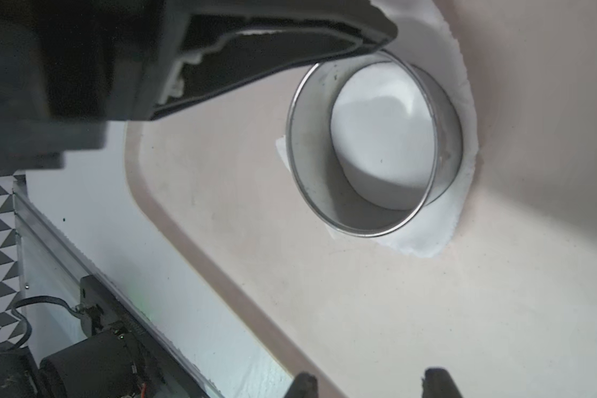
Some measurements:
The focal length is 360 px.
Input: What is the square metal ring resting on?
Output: The ring is round, not square; it rests on a white sheet
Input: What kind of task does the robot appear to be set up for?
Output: Possibly food preparation or baking
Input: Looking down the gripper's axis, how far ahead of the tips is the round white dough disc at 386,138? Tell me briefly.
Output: Approximately 8.9 cm.
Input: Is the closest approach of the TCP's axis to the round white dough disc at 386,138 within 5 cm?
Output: Yes.
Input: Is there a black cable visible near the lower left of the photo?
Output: Yes, there is
